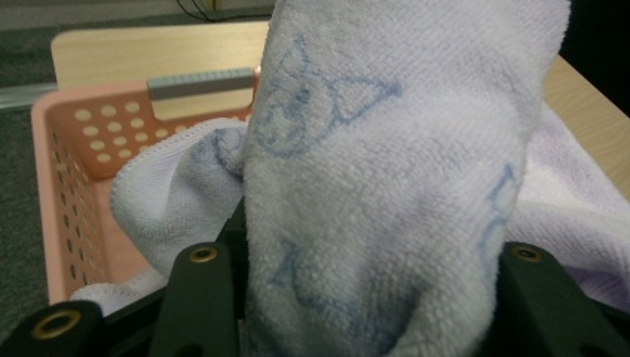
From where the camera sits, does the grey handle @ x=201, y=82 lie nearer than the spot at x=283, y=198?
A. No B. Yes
A.

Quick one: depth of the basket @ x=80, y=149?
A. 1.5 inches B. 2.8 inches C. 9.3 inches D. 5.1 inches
C.

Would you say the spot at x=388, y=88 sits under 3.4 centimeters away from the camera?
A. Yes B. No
B.

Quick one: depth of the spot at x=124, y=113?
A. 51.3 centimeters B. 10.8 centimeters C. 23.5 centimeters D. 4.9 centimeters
C.

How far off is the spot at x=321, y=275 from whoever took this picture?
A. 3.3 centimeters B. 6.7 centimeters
B.

